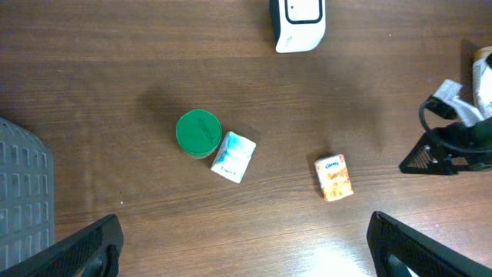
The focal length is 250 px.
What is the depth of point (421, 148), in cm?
37.3
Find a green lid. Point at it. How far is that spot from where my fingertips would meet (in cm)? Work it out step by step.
Where the fingertips would meet: pixel (244, 227), depth ≈ 9.5 cm
Green lid: pixel (198, 130), depth ≈ 36.3 cm
Forward = object depth - fingertip depth = 36.3 - 9.5 = 26.8 cm
Right of the fingertips ≈ -6.8 cm
Down from the fingertips ≈ -4.6 cm
Distance = √(forward² + right² + down²) = √(26.8² + (-6.8)² + (-4.6)²) = 28.0 cm
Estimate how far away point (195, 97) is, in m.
0.453
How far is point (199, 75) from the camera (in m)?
0.461
